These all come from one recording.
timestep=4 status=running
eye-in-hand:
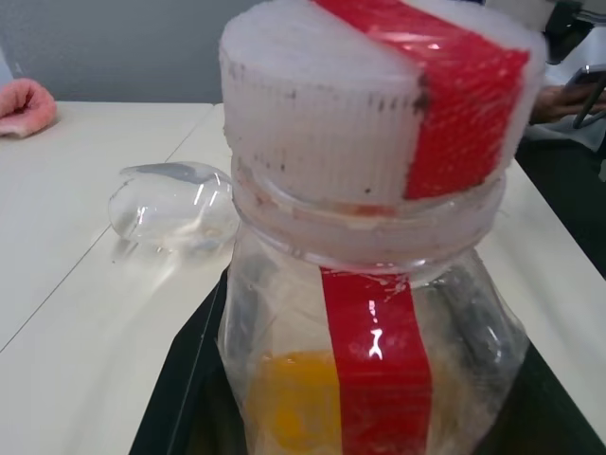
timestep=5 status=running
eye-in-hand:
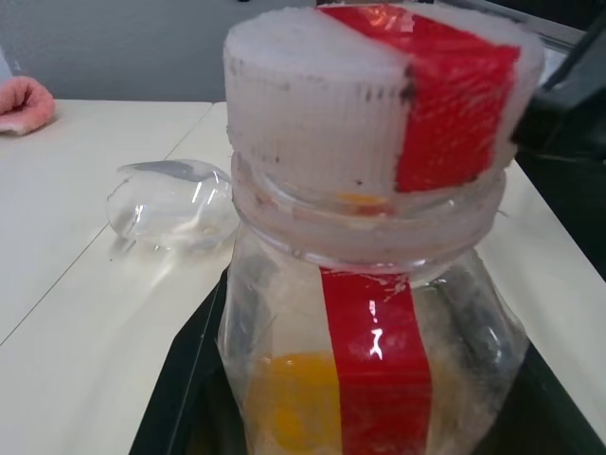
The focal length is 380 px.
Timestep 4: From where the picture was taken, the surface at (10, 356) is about 22.7 cm away.
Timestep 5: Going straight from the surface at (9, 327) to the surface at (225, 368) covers 25.9 cm.
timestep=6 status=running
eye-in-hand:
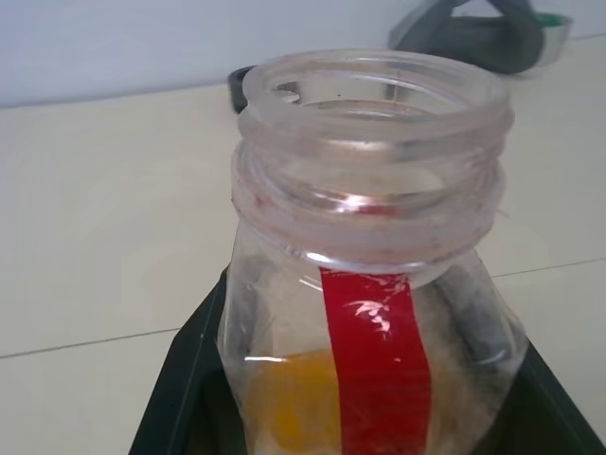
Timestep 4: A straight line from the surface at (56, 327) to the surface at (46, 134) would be 39.0 cm long.
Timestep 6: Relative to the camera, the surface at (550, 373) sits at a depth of 6.8 cm.
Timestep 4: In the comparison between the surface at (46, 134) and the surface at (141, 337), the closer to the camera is the surface at (141, 337).
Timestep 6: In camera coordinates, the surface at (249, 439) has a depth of 6.7 cm.
